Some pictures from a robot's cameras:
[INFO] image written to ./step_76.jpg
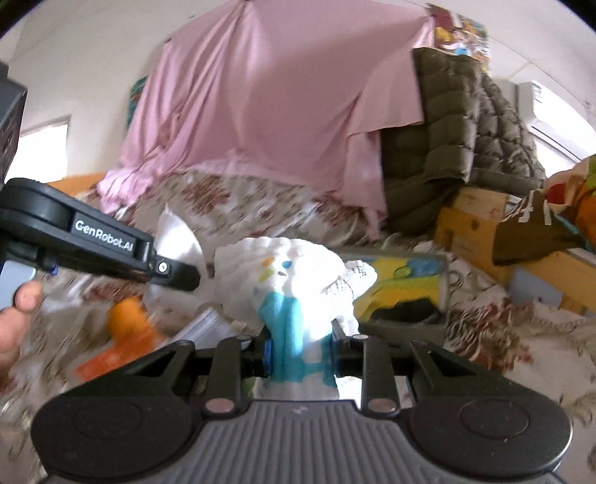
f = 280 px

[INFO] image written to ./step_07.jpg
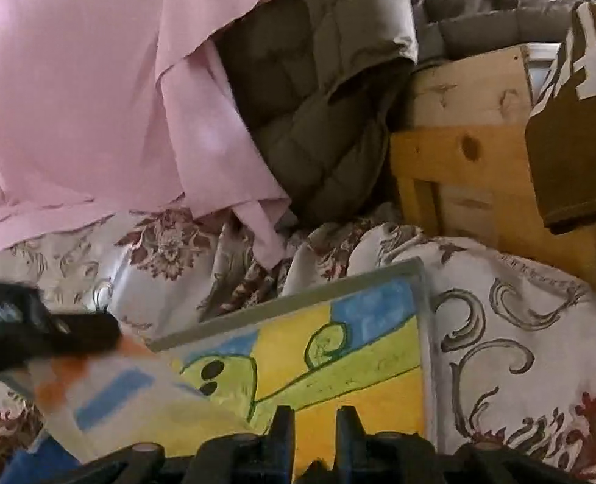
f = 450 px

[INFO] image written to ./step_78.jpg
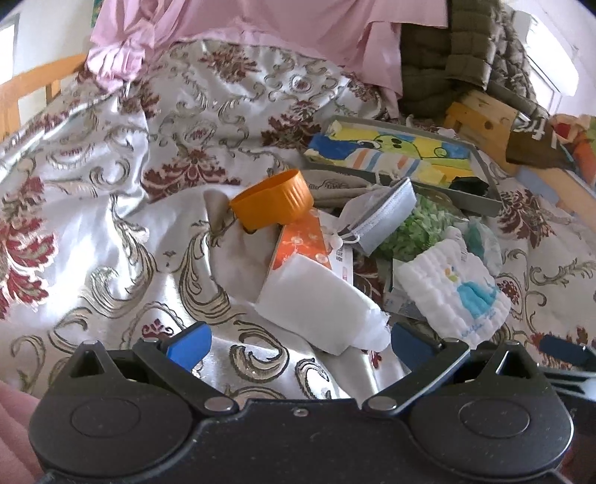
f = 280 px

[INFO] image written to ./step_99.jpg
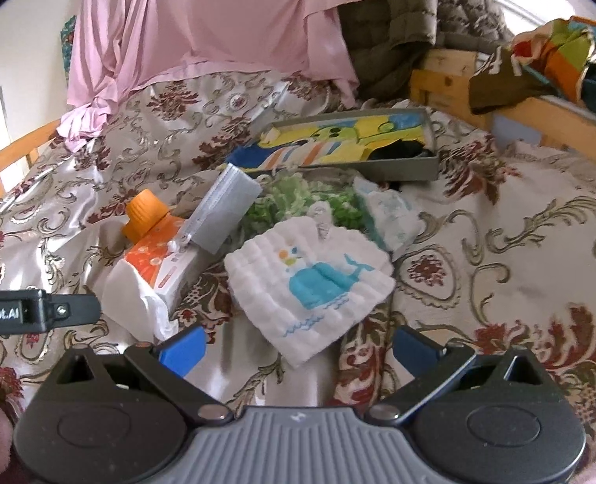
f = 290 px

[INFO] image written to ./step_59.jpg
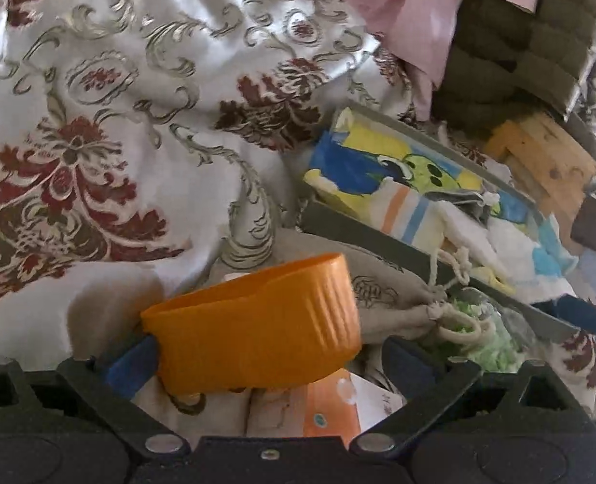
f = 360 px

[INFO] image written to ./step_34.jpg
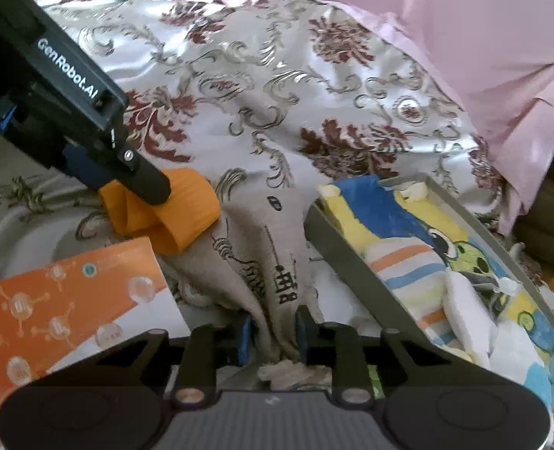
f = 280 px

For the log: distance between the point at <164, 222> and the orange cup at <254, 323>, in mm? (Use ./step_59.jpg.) 131
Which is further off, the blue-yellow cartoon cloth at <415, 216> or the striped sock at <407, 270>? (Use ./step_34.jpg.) blue-yellow cartoon cloth
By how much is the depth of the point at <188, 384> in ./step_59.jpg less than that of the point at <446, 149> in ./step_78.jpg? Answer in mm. 420
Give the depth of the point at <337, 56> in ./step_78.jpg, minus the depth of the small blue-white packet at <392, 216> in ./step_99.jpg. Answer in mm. 555
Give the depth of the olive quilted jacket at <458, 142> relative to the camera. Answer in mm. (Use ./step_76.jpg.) 556
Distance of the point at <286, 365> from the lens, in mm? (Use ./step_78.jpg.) 186
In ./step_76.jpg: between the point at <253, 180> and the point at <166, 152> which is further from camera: point at <166, 152>
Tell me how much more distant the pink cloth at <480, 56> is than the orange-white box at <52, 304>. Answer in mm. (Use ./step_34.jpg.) 468
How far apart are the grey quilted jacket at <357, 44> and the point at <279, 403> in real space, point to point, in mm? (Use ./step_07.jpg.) 344
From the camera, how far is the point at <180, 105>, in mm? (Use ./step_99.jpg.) 678
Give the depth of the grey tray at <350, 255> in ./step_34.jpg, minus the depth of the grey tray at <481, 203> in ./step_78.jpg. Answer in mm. -179
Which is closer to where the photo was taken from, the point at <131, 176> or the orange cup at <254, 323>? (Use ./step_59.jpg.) orange cup at <254, 323>
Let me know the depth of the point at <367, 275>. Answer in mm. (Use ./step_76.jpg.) 155
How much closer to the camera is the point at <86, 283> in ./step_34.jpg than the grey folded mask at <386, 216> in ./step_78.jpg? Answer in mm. 171
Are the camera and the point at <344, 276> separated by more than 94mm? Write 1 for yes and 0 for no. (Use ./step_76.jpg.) 1
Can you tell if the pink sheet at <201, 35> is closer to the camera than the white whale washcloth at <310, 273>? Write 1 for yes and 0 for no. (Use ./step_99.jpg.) 0
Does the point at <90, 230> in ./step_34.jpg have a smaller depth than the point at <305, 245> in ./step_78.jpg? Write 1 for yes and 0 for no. 1
